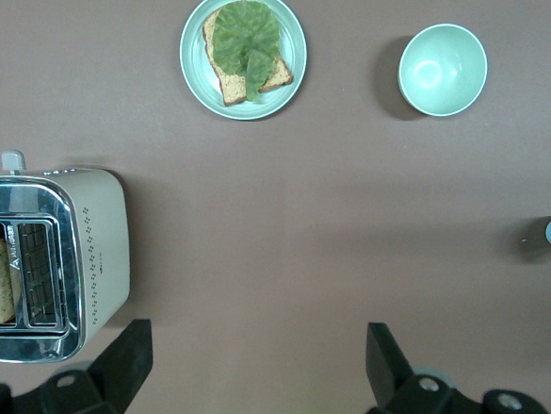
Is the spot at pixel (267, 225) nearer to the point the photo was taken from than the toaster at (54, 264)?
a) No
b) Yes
a)
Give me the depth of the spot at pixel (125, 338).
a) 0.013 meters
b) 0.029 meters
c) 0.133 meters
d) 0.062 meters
c)
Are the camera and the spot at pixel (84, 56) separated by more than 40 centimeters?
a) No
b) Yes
b)
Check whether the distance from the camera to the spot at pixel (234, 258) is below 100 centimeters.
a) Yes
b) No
a)
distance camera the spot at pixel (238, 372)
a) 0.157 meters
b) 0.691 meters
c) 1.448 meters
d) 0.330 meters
b)
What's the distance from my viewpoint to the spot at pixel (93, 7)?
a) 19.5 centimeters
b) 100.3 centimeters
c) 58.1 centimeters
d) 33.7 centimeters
c)
